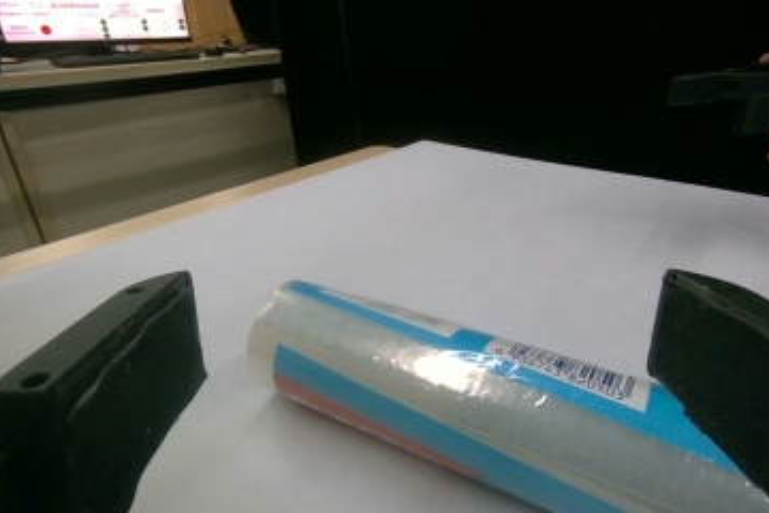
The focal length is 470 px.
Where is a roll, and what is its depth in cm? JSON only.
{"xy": [569, 432], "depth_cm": 16.3}
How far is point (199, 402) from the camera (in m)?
0.25
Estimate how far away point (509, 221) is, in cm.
46.0
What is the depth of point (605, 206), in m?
0.49
